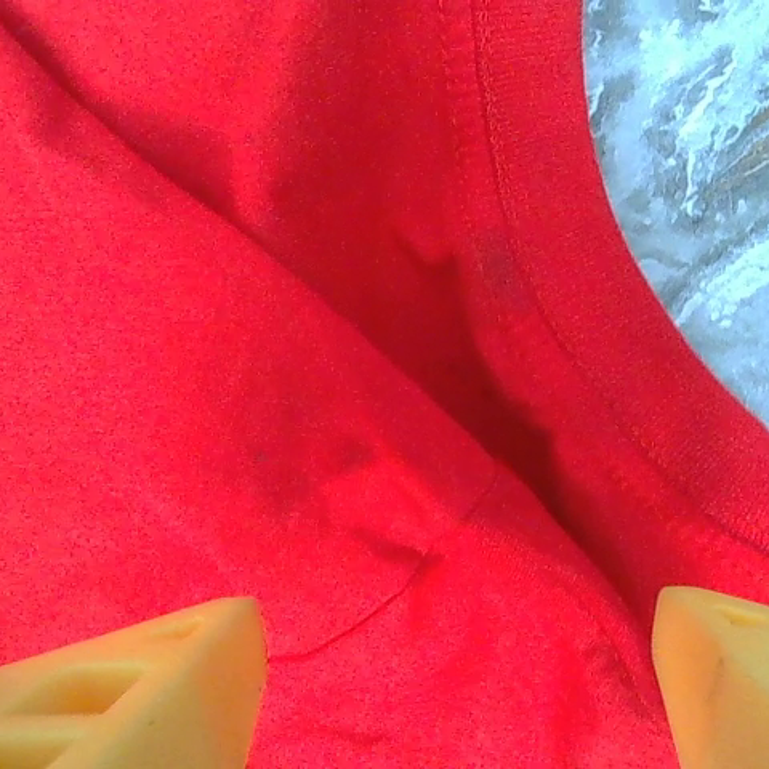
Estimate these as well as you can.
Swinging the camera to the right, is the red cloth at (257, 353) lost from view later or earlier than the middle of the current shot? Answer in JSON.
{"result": "earlier"}
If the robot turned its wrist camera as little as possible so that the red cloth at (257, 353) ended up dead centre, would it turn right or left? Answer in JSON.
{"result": "left"}
